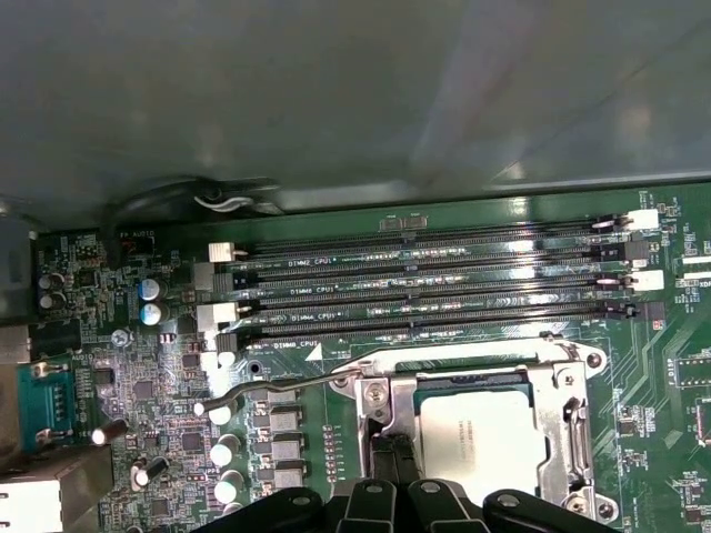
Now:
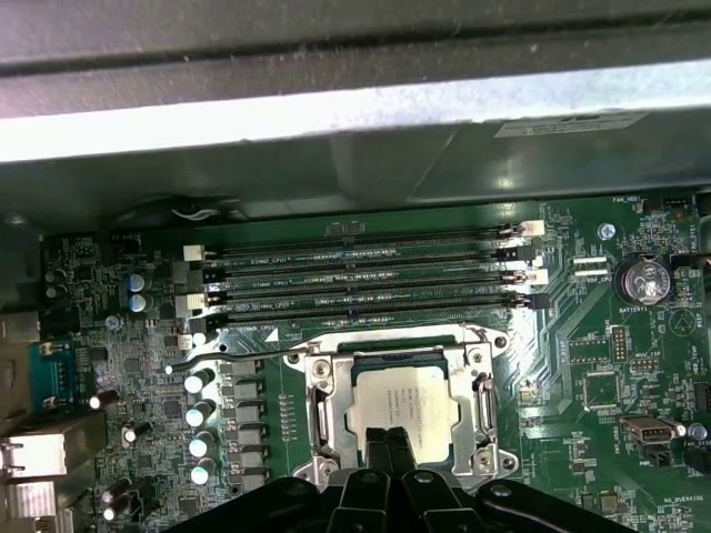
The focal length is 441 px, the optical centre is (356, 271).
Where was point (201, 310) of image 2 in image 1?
[229, 322]
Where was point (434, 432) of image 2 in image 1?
[517, 472]
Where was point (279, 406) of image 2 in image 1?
[323, 440]
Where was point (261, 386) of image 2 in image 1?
[301, 416]
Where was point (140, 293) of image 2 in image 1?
[154, 302]
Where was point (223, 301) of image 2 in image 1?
[255, 311]
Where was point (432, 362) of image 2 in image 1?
[513, 386]
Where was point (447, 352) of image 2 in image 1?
[531, 373]
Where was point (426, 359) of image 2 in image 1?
[504, 381]
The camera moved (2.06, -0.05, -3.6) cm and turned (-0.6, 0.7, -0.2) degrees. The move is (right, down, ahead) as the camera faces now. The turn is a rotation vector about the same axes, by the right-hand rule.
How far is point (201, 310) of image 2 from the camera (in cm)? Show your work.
In image 1: (229, 322)
Lens distortion: small
Without the rotation = (229, 322) rotated by (0.6, -0.7, 0.2) degrees = (223, 317)
Parallax in x = 223 - 201 = 22 px
Pixels from centre = 223 - 356 = -133 px
Depth = (focal length × move right - pixels from centre × move ahead) / parallax = (441 × 2.06 - (-133) × (-3.6)) / 22 = (908.46 - 478.8) / 22 = 429.66 / 22 = 19.5 cm
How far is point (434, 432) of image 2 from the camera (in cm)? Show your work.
In image 1: (517, 472)
Lens distortion: small
Without the rotation = (517, 472) rotated by (0.6, -0.7, 0.2) degrees = (509, 466)
Parallax in x = 509 - 434 = 75 px
Pixels from centre = 509 - 356 = 153 px
Depth = (focal length × move right - pixels from centre × move ahead) / parallax = (441 × 2.06 - 153 × (-3.6)) / 75 = (908.46 - (-550.8)) / 75 = 1459.26 / 75 = 19.5 cm
